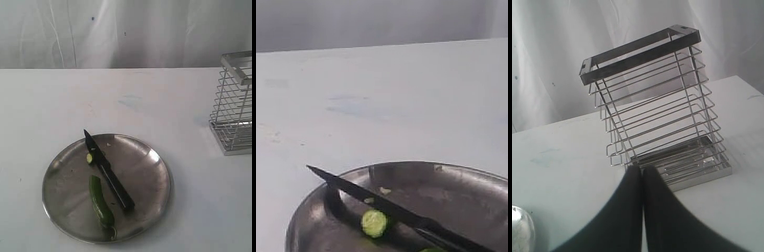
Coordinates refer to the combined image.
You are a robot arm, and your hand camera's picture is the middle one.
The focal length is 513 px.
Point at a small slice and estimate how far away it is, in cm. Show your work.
Location: (373, 223)
Opposite edges: (364, 213), (384, 233)
Size in pixels = √((384 − 364)² + (233 − 213)²) = 28 px
True size ≈ 2.2 cm
Depth = focal length × true size ÷ size in pixels = 513 × 2.2 ÷ 28 = 40.3 cm
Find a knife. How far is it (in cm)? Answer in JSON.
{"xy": [462, 249], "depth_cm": 37.2}
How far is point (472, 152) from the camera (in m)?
0.55
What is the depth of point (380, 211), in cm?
39.9
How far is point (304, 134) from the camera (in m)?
0.55
